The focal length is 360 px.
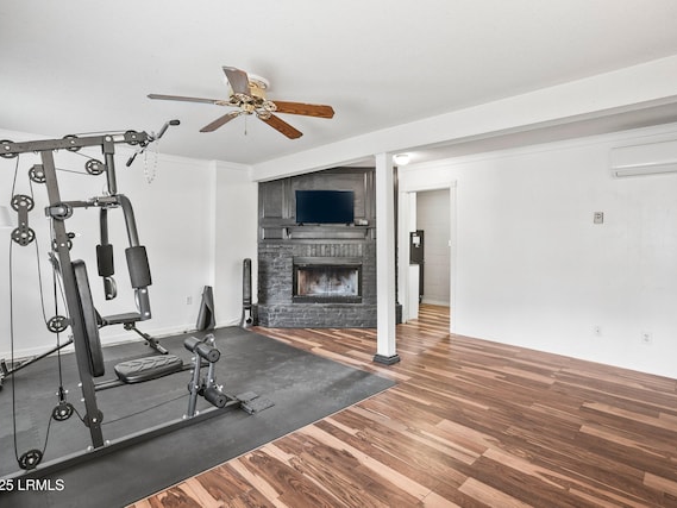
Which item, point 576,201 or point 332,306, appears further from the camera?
point 332,306

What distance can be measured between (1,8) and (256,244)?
4.22 meters

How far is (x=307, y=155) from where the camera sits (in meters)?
4.83

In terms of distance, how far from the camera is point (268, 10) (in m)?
1.89

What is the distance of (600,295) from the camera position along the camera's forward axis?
385 cm

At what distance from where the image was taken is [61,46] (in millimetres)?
2293

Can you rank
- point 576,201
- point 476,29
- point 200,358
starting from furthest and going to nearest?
point 576,201 → point 200,358 → point 476,29

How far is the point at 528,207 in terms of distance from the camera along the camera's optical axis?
174 inches

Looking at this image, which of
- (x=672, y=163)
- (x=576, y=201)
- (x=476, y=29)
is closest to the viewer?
(x=476, y=29)

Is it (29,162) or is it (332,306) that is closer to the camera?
(29,162)

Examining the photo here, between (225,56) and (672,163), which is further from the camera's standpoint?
(672,163)

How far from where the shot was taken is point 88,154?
180 inches

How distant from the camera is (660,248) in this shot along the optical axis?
11.4ft

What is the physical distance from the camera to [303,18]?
1958 mm

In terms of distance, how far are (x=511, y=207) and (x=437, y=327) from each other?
2.06 m

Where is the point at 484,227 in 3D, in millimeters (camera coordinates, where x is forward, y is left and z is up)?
(4811, -1979, 353)

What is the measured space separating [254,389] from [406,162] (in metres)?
3.73

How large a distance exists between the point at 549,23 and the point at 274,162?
13.3ft

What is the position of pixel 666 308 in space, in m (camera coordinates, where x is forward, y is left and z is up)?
(3.44, -3.23, -0.54)

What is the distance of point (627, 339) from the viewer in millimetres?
3659

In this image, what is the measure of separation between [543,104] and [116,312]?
5314 millimetres

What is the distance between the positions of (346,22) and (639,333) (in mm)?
4015

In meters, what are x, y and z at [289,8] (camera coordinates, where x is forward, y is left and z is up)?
(1.88, 0.25, 1.27)
